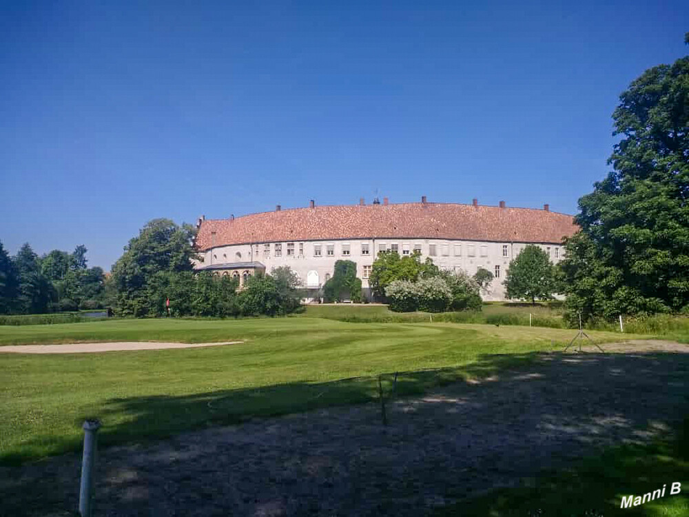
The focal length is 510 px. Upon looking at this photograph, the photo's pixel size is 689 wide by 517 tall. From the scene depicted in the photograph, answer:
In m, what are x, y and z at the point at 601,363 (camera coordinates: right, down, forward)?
(6.56, 2.69, 13.12)

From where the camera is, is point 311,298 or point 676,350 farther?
point 311,298

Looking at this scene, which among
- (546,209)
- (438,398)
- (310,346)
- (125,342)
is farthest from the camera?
(546,209)

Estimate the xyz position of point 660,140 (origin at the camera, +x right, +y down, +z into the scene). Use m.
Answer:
(18.35, -6.86, 29.81)

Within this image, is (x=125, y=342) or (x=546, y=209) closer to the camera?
(x=125, y=342)

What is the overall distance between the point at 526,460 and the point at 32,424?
694cm

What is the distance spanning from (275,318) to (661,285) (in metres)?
28.6

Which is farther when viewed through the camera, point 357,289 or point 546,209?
point 546,209

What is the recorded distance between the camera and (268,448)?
6.29 m

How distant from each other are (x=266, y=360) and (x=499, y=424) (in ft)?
33.8

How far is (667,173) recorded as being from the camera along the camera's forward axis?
28.1 meters

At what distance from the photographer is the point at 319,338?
71.4 ft

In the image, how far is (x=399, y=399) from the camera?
363 inches

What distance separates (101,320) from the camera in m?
47.2

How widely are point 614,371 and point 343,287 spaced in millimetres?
53271

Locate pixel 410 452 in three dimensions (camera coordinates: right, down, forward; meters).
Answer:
(0.79, 2.31, 6.11)

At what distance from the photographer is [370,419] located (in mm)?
7785

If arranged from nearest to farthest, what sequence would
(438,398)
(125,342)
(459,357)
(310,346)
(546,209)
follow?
(438,398) → (459,357) → (310,346) → (125,342) → (546,209)

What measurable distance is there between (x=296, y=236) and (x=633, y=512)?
67.5 meters

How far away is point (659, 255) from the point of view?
2609 centimetres

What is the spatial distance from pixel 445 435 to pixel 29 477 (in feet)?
15.8

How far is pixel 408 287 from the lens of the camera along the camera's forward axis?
169 feet

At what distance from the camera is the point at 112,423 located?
7402 mm
